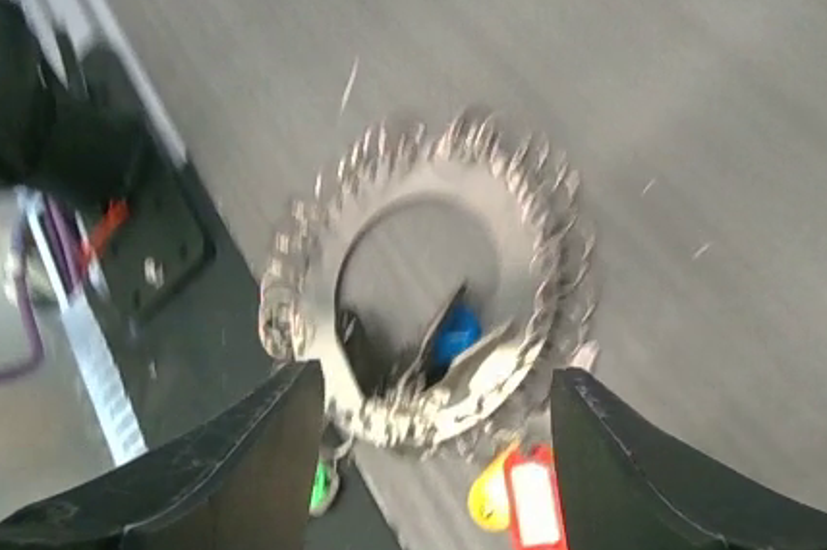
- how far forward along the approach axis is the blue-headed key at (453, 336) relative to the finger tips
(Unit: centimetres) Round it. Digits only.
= 11
